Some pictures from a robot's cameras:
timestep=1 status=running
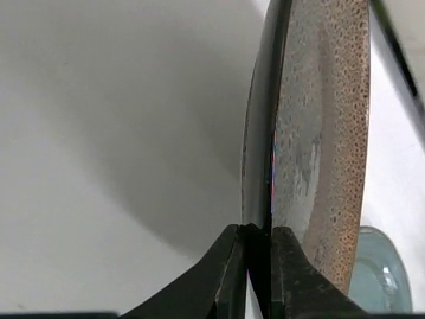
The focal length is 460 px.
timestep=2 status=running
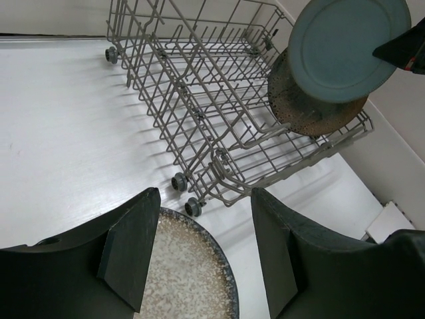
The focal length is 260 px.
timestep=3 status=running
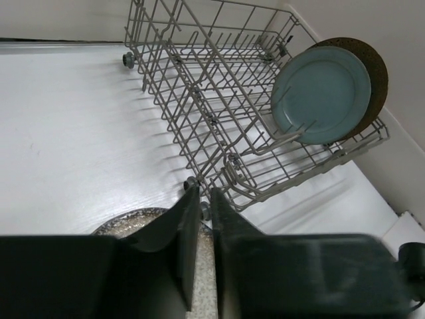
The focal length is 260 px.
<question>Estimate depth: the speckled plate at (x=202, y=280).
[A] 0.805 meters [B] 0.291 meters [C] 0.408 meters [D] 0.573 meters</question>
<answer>[C] 0.408 meters</answer>
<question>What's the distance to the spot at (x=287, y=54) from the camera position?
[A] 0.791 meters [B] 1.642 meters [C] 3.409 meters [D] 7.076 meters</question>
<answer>[A] 0.791 meters</answer>
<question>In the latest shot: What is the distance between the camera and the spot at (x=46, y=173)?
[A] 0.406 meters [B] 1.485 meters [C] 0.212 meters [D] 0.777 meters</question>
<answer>[A] 0.406 meters</answer>
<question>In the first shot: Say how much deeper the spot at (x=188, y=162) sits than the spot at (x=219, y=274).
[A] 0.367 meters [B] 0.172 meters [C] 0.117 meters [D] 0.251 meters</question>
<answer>[B] 0.172 meters</answer>
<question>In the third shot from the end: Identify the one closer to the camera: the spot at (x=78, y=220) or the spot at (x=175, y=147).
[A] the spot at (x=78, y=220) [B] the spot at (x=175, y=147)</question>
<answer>[A] the spot at (x=78, y=220)</answer>
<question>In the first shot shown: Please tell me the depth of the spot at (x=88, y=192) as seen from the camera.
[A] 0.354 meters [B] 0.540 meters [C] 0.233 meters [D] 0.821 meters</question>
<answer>[C] 0.233 meters</answer>
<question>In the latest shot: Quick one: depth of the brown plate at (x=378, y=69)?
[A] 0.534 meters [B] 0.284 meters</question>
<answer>[A] 0.534 meters</answer>
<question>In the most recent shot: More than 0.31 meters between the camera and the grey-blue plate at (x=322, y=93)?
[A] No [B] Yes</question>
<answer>[B] Yes</answer>
